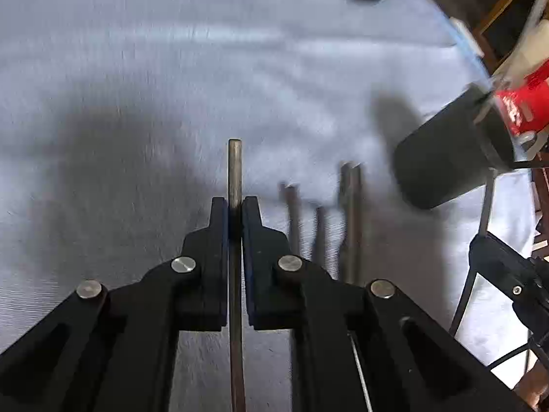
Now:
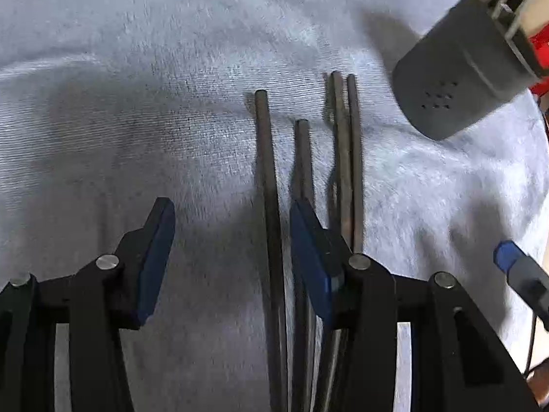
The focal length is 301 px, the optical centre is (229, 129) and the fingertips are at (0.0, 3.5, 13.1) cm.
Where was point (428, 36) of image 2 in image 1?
[425, 124]
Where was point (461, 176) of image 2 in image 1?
[445, 239]
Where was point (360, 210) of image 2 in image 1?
[361, 272]
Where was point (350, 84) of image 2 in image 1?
[360, 173]
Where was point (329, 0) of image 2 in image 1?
[346, 90]
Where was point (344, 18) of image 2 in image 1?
[357, 107]
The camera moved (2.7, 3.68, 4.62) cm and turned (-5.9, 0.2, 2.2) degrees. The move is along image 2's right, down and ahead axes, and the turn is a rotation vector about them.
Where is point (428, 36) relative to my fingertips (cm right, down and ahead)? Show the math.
In image 1: (425, 124)
Lens distortion: too large to triangulate
Depth: about 17.3 cm
Right of the camera: about 14.2 cm
Down from the camera: about -6.6 cm
From the fingertips = (right, down, depth) - fingertips = (14.2, -6.6, 17.3) - (0.0, 3.5, 13.1) = (14.2, -10.1, 4.2) cm
Between the fingers? no
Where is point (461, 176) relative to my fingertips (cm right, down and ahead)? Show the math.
In image 1: (445, 239)
Lens distortion: too large to triangulate
Depth: about 18.5 cm
Right of the camera: about 18.5 cm
Down from the camera: about 3.8 cm
From the fingertips = (right, down, depth) - fingertips = (18.5, 3.8, 18.5) - (0.0, 3.5, 13.1) = (18.5, 0.3, 5.4) cm
Between the fingers? no
